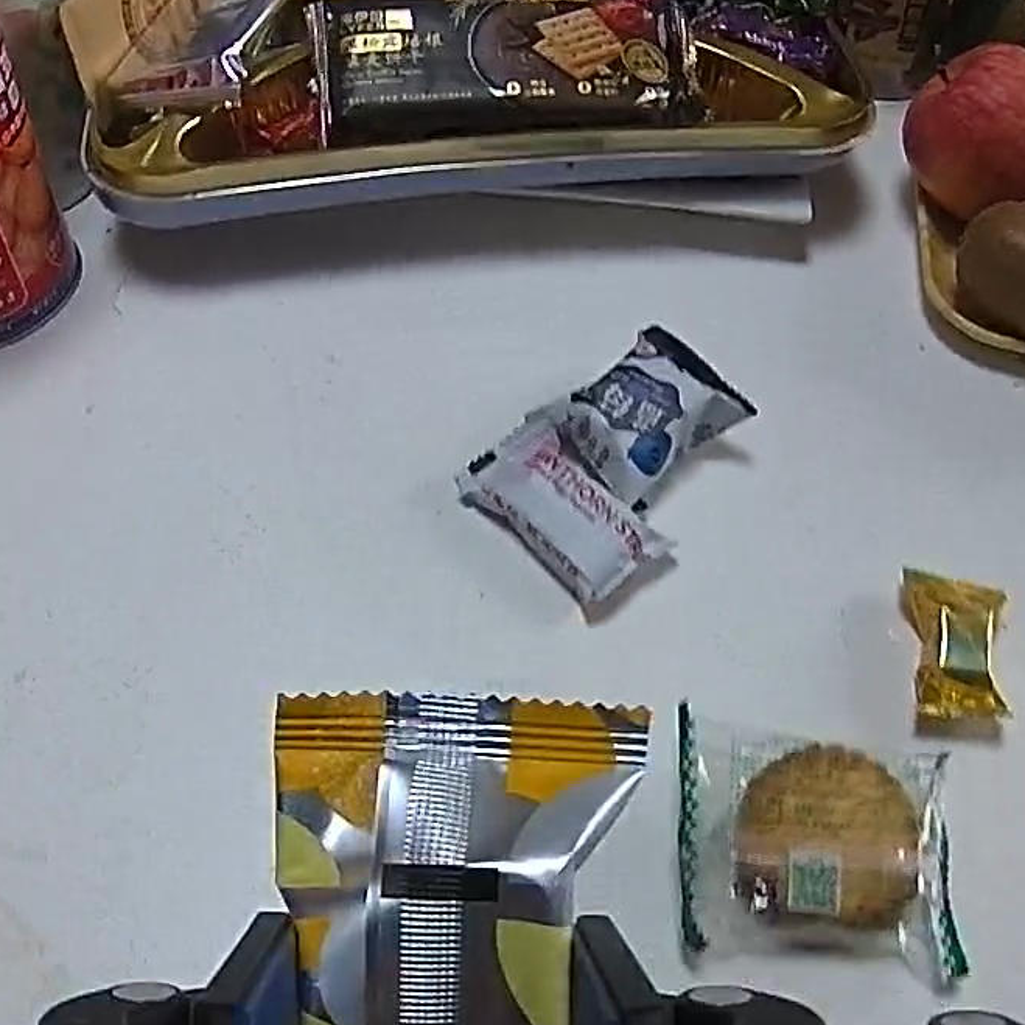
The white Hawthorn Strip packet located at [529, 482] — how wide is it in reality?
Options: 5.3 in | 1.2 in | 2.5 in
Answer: 1.2 in
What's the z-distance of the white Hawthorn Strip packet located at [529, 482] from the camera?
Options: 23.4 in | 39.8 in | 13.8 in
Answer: 13.8 in
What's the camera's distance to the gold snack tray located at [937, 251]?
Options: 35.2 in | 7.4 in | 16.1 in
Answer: 16.1 in
